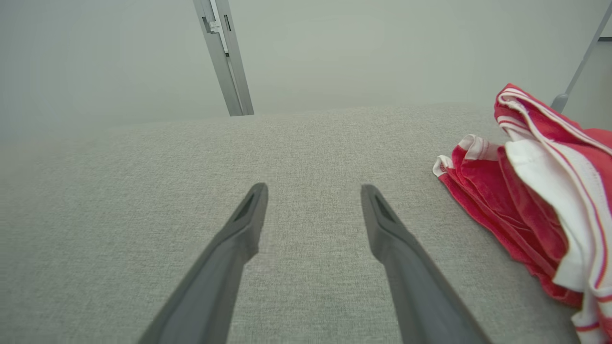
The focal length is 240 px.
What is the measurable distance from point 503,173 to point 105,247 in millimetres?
337

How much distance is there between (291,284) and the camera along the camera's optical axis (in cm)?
16.4

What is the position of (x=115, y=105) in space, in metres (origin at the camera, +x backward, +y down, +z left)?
(-0.695, -0.192, 0.570)

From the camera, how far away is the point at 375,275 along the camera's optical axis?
16.5cm

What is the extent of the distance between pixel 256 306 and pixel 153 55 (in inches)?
27.79

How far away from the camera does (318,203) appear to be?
219mm

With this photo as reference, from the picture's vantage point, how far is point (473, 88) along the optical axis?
66.4 centimetres

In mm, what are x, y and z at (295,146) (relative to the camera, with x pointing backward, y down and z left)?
(-300, -29, 12)

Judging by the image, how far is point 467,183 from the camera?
0.214 m

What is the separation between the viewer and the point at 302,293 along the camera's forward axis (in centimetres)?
15.9

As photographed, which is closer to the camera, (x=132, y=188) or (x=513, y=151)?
(x=513, y=151)

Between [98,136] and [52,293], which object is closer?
[52,293]

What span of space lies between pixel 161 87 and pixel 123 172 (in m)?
0.485

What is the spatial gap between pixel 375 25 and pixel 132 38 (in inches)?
24.18

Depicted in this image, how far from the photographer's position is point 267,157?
0.282 meters

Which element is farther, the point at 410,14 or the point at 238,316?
the point at 410,14

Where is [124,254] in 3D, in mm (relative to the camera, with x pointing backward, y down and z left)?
(-193, 71, 151)

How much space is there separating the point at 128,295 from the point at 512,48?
910mm

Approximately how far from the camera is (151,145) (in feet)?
1.108

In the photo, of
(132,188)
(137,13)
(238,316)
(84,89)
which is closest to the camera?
(238,316)

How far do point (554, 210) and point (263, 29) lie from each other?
63.8cm

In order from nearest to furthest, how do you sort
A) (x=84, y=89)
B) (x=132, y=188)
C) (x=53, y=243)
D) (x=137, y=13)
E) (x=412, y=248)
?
1. (x=412, y=248)
2. (x=53, y=243)
3. (x=132, y=188)
4. (x=137, y=13)
5. (x=84, y=89)

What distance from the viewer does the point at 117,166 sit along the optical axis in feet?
0.989
